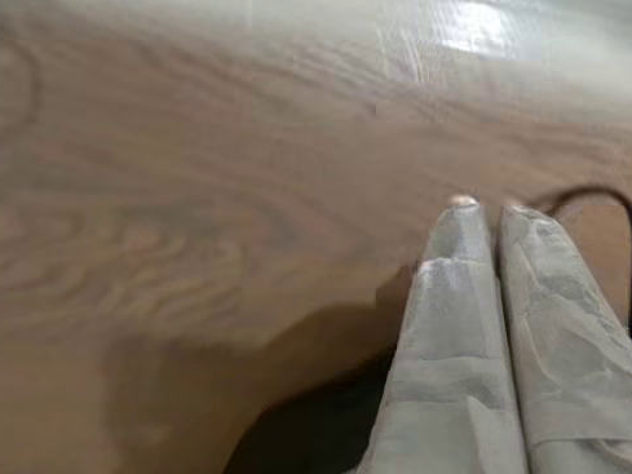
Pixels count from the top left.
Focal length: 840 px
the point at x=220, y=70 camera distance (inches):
30.1
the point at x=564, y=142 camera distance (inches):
32.3
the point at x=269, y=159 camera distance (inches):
31.4
